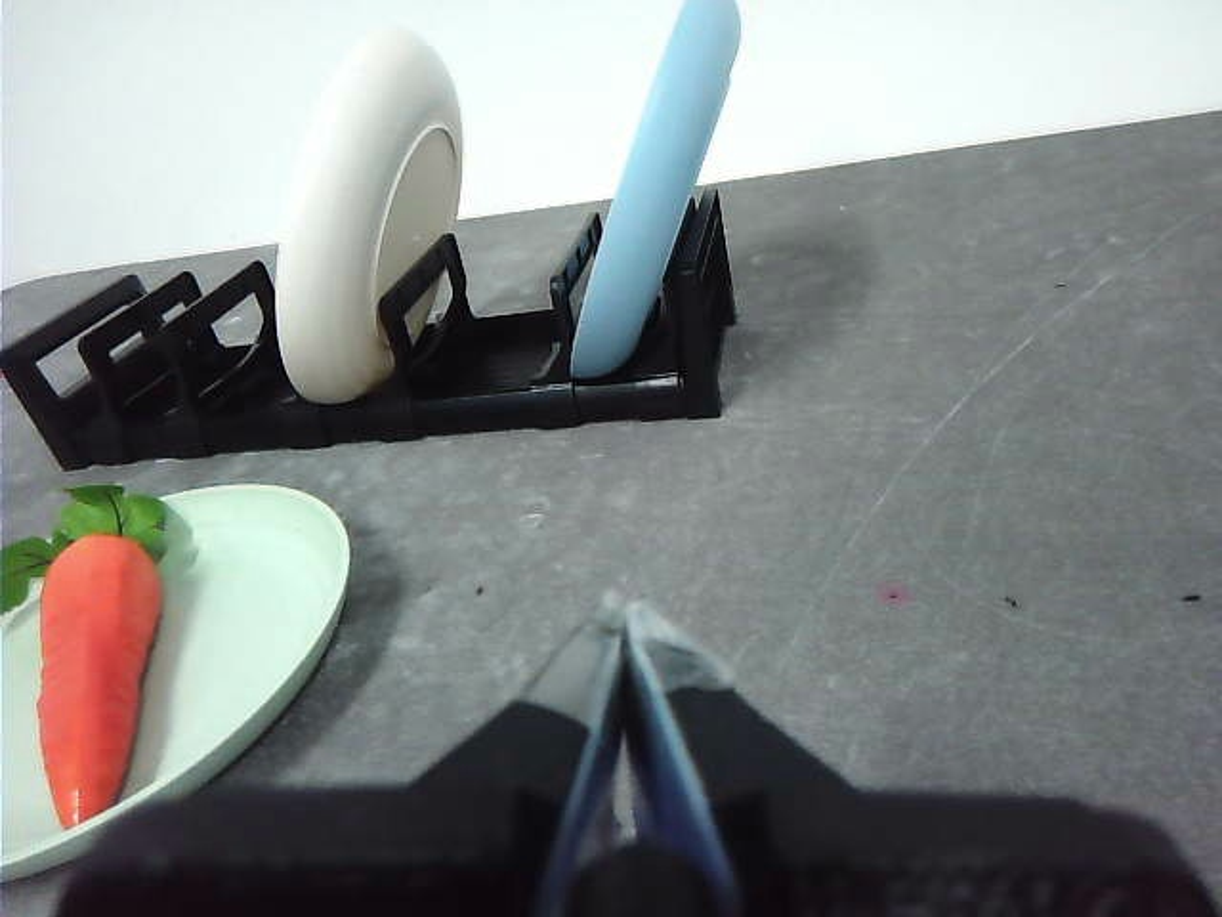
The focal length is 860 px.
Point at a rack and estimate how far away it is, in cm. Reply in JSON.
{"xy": [163, 392], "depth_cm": 52.1}
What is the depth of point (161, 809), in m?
0.056
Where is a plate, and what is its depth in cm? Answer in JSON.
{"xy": [379, 163], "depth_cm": 37.7}
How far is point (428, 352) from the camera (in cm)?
49.5
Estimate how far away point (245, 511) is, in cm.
40.1
